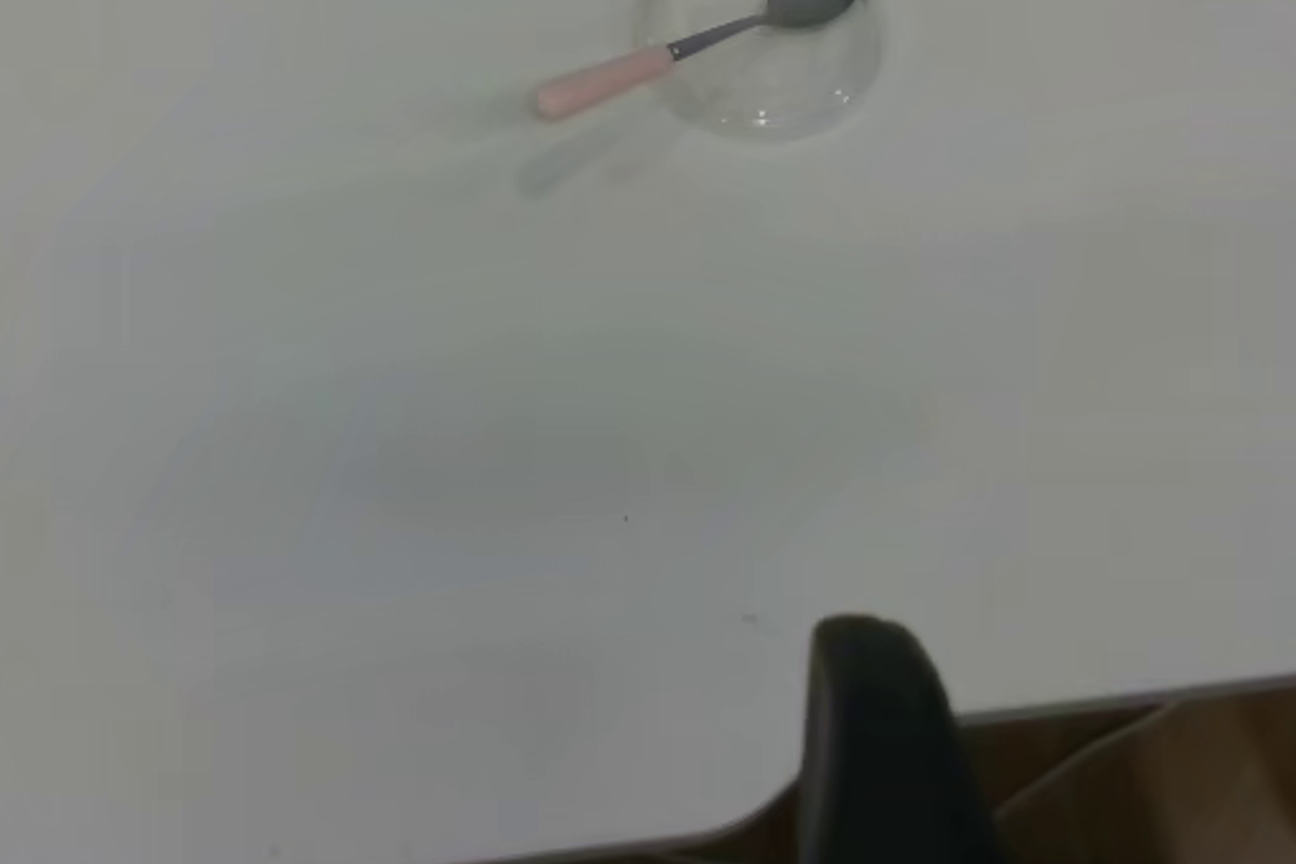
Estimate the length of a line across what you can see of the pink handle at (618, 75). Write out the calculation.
Physical size ~ 5.3 cm
Edges: (534, 109), (668, 55)
Size in the image = sqrt((668 - 534)**2 + (109 - 55)**2) = 144 px
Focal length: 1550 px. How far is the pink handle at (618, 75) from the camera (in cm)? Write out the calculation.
Depth = focal length * physical size / size in the image = 1550 * 5.3 / 144 = 57.0 cm
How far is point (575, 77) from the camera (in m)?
0.56
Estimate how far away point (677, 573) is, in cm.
48.3
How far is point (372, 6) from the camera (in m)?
0.57
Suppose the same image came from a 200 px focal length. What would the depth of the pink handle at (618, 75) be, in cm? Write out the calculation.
Depth = focal length * physical size / size in the image = 200 * 5.3 / 144 = 7.4 cm
